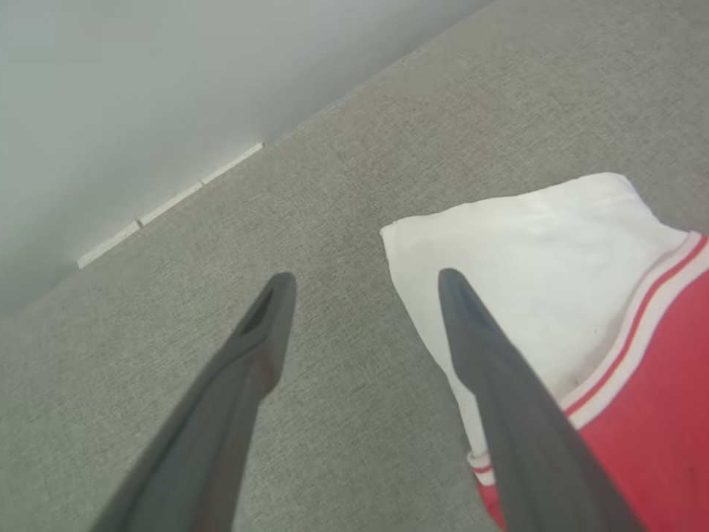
Looking through the camera, the spot at pixel (x=539, y=72) is about 22.2cm away.
The distance between the camera and the spot at pixel (x=635, y=242) comes out to 17.4cm.
The camera sees the spot at pixel (x=619, y=329) at a depth of 17.1cm.
